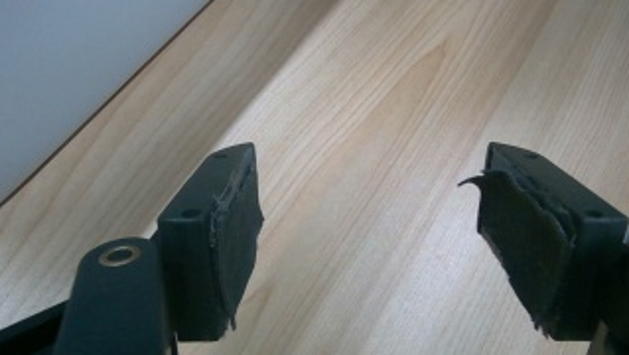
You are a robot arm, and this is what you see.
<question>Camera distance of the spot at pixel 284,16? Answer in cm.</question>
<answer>Somewhere near 20.3 cm.</answer>
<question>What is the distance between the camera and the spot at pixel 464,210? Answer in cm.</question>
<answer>About 18.3 cm.</answer>
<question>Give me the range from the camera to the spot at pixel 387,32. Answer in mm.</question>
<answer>209 mm.</answer>
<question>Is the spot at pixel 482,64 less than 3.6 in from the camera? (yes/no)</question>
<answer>no</answer>
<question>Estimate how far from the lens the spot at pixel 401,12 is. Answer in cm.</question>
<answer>Estimated at 21.4 cm.</answer>
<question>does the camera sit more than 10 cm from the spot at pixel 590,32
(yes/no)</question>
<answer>yes</answer>
